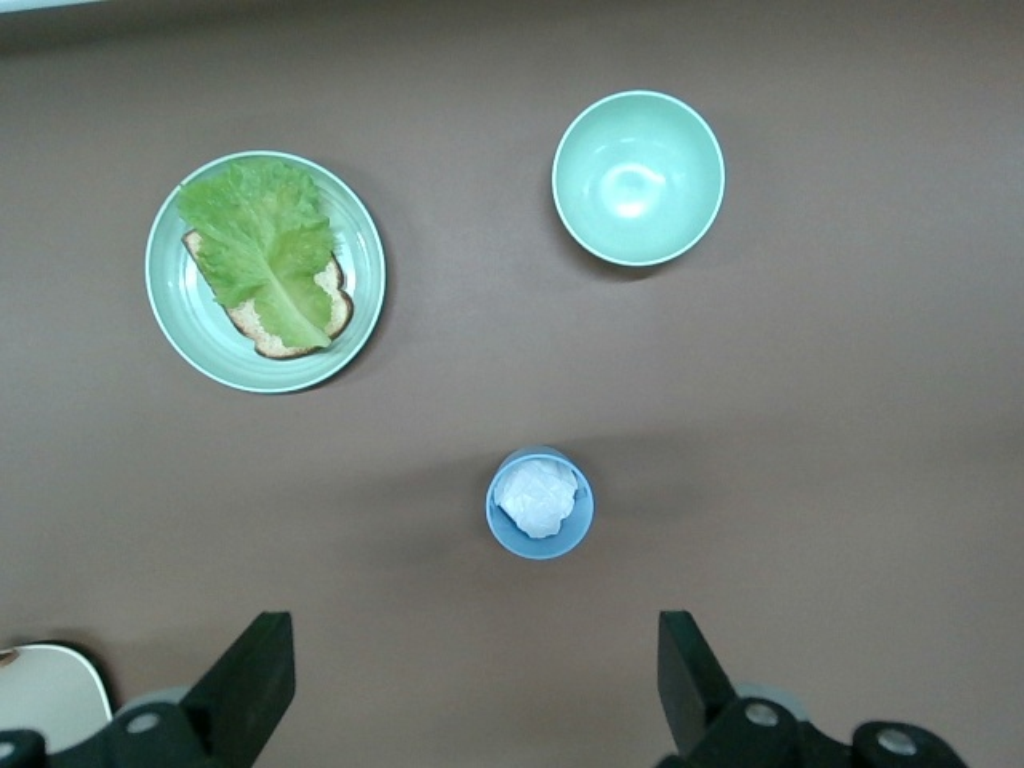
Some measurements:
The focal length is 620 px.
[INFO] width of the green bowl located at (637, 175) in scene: 13.6cm
